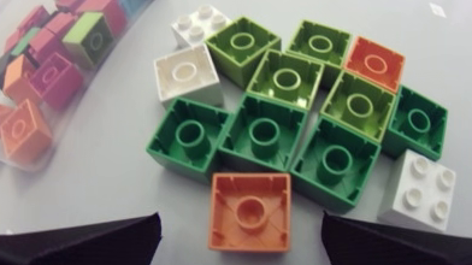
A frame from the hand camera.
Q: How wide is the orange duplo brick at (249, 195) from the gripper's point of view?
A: 3.1 centimeters, roughly.
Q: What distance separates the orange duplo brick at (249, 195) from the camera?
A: Maybe 11.3 centimeters.
